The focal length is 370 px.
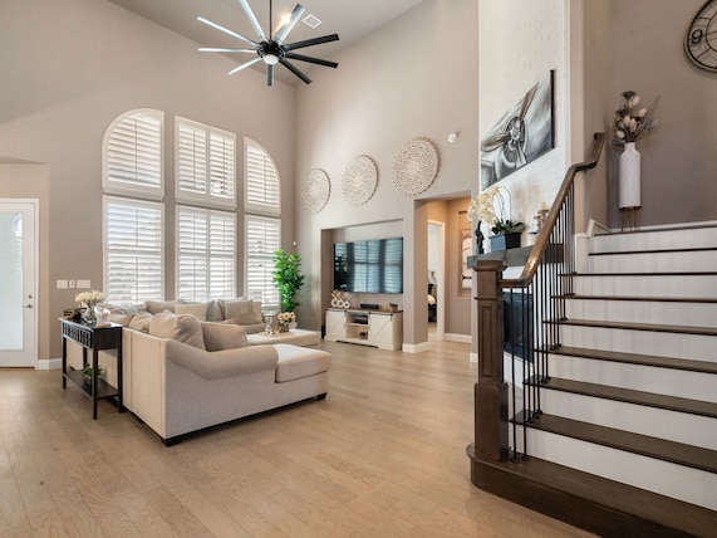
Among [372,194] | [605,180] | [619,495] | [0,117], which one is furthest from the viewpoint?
[372,194]

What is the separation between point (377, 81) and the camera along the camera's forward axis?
723 cm

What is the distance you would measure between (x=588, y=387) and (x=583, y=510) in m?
0.79

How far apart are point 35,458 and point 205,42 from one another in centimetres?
739

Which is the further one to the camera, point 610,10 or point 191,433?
point 610,10

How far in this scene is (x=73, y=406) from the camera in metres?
3.75

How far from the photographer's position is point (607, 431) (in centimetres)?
222

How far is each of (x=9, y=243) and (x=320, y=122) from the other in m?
5.99

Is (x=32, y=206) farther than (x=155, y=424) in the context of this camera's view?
Yes

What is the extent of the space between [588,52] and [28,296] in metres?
7.82

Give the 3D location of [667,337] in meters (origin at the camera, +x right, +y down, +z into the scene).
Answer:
(2.07, 0.46, 2.51)

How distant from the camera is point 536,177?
415cm

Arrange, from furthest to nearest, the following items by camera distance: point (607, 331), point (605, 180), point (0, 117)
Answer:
point (0, 117) > point (605, 180) > point (607, 331)

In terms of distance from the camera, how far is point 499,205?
496 cm

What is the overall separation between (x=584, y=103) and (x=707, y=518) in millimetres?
3371

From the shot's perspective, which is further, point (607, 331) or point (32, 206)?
point (32, 206)

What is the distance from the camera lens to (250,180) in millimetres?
8016

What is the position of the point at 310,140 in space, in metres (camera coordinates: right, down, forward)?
(-1.12, -2.99, 8.52)

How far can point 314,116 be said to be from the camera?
8.43m

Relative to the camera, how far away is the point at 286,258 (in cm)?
822

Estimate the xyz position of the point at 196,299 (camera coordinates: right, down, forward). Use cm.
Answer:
(-316, 60, 711)

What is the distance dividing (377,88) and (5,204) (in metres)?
6.42

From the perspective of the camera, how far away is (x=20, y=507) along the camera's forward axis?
2.09 m
